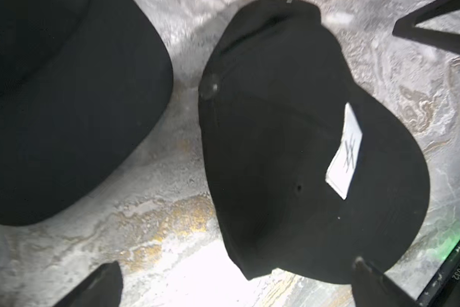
How close are the fingertips to the black brim located at column 15, row 158, distance-wise in centimeters? Roughly is fine. 16
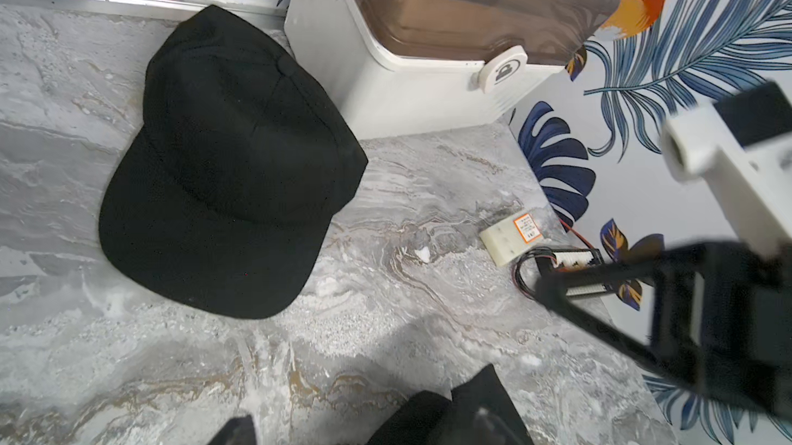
How close are the fingertips to the black brim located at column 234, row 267, distance-wise in centimeters? Roughly is fine. 23
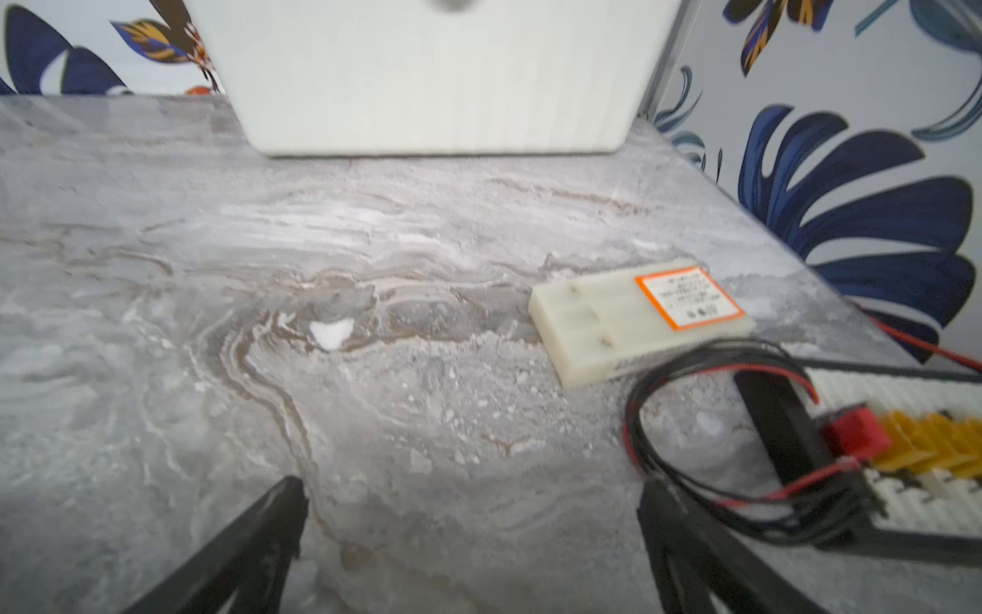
How close are the fingertips to the small white tag, distance-wise in centimeters? Roughly is fine. 14
